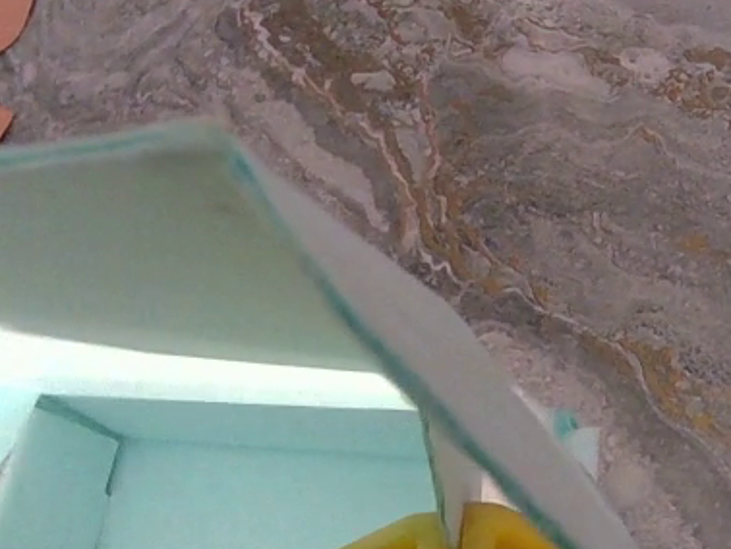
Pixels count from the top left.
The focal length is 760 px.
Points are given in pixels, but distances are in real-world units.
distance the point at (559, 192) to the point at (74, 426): 158 millimetres
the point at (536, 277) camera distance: 229 millimetres
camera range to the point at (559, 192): 236 millimetres
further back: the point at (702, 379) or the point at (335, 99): the point at (335, 99)
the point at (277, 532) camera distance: 214 millimetres
